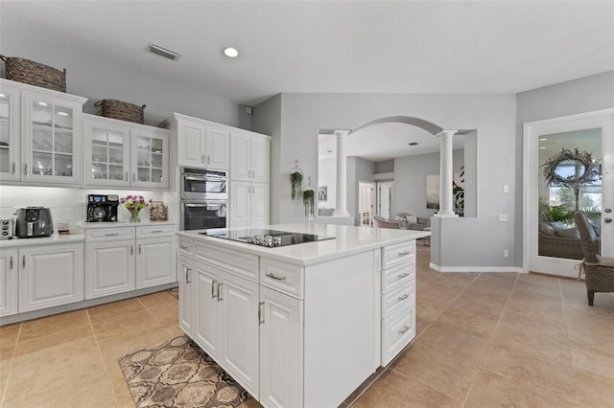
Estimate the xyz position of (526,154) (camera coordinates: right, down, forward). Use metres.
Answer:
(3.43, -0.77, 4.11)

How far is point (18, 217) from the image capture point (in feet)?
8.14

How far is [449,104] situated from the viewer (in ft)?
14.0

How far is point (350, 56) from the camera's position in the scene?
3141 mm

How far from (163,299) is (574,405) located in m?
3.51

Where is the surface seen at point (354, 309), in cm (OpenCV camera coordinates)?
(26, 57, 141)

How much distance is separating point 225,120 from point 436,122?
11.5 feet

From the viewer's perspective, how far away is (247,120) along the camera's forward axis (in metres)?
4.80

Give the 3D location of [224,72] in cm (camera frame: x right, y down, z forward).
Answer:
(-112, -178, 354)

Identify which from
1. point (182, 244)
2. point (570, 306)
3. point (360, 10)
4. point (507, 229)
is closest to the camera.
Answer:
point (182, 244)

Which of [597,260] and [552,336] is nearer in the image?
[552,336]

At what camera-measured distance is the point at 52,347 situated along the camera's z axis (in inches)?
79.4

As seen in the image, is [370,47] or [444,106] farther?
[444,106]

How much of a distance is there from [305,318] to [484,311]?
97.6 inches

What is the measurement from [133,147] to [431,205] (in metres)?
8.08

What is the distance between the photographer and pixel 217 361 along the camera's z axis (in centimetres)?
162

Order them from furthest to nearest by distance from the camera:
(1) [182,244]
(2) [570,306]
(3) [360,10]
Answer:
(2) [570,306], (3) [360,10], (1) [182,244]

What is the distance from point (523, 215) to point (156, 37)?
553 centimetres

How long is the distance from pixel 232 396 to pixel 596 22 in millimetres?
4446

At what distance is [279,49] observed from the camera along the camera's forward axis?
3.02 meters

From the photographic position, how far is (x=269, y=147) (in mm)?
4383

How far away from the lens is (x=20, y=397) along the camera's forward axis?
1482 mm

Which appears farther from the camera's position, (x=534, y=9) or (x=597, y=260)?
(x=597, y=260)
